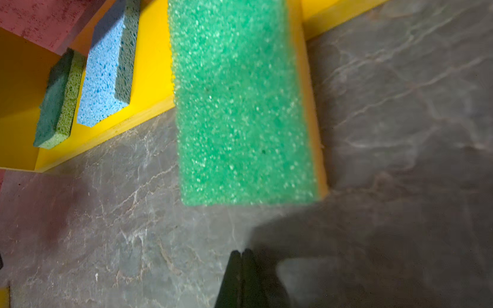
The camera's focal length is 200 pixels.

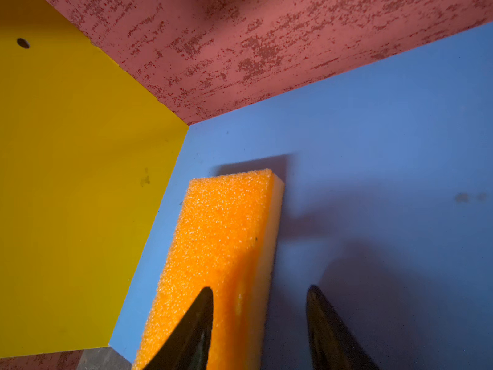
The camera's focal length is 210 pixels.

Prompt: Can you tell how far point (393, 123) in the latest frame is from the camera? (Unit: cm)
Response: roughly 11.0 cm

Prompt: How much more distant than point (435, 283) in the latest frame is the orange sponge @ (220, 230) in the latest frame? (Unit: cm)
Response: roughly 4.8 cm

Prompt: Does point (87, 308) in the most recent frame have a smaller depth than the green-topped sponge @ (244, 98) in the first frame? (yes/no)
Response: no

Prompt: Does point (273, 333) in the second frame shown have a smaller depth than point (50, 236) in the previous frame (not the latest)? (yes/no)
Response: yes

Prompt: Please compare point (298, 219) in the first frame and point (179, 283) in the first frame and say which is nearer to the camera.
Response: point (298, 219) in the first frame

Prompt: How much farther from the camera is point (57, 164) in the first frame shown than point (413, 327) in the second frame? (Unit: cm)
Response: 20.0 cm

